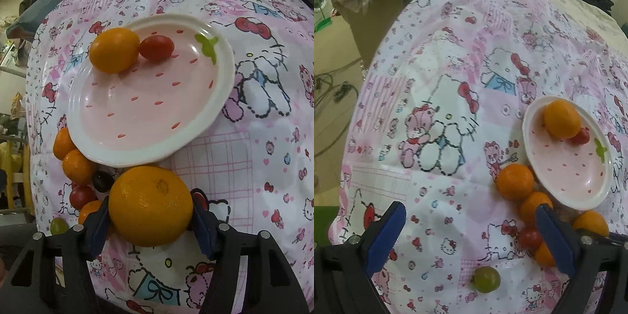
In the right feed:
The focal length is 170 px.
Could you estimate how far the spot at (465, 206) is from the camera?
[A] 18.5 centimeters
[B] 8.8 centimeters

[A] 18.5 centimeters

Compare the depth of the smooth green grape located at (486, 279) and the spot at (381, 113). Which is farther?
[A] the smooth green grape located at (486, 279)
[B] the spot at (381, 113)

[B] the spot at (381, 113)

From the spot at (407, 31), how far is the smooth green grape located at (486, 279)?
[A] 40.8 centimeters
[B] 20.5 centimeters

[A] 40.8 centimeters

Where along the depth axis is the spot at (504, 265), counting from the camera?
[A] 17.4 centimeters
[B] 61.9 centimeters
[C] 32.8 centimeters

[A] 17.4 centimeters

